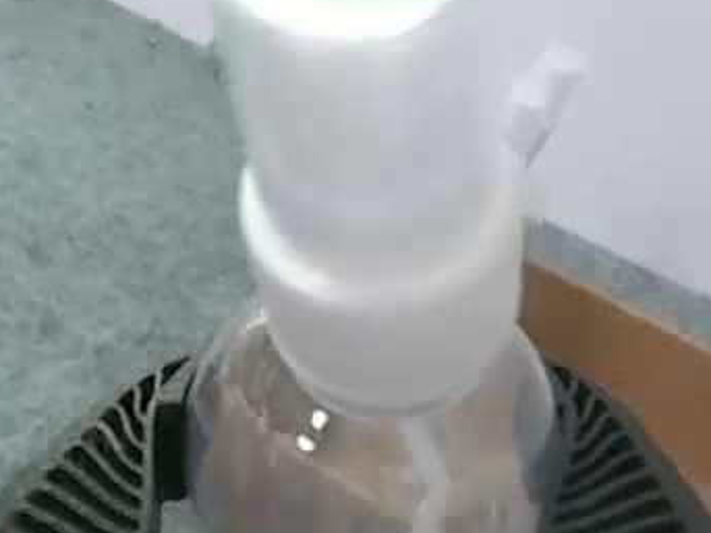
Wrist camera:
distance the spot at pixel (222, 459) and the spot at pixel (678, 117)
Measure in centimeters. 43.3
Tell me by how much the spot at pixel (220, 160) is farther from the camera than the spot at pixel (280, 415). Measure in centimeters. 42.1
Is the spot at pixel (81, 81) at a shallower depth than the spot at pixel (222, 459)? no
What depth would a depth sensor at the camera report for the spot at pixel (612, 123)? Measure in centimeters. 51.2
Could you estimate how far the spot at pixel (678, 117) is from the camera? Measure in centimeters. 48.9
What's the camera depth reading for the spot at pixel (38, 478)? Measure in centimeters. 9.9
